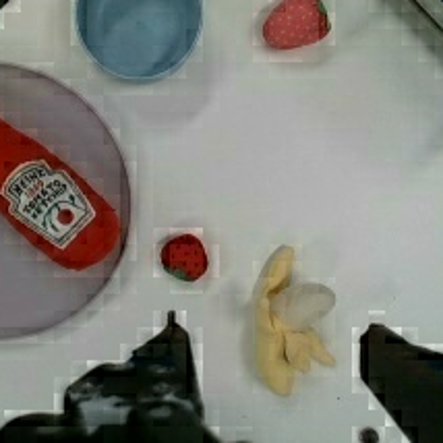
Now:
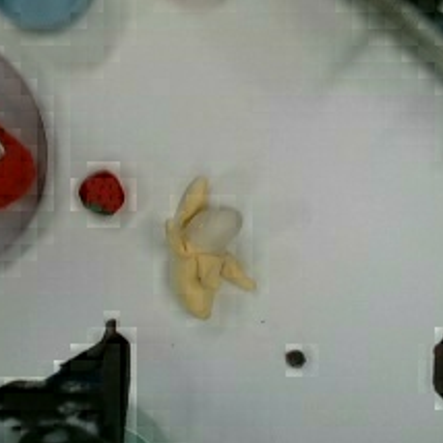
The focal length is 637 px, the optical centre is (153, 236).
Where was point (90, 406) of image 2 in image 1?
on the gripper
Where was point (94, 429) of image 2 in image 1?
on the gripper
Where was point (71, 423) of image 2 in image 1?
on the gripper
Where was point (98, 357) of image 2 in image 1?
on the gripper
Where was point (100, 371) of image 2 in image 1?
on the gripper
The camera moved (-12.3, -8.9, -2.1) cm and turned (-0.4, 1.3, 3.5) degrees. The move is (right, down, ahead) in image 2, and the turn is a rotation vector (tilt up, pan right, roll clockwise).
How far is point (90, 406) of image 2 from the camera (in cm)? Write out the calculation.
In image 1: it moves with the camera, so can't triangulate
Estimated depth ≈ 11.4 cm
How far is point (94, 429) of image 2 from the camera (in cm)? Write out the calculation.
In image 1: it moves with the camera, so can't triangulate
Estimated depth ≈ 10.8 cm
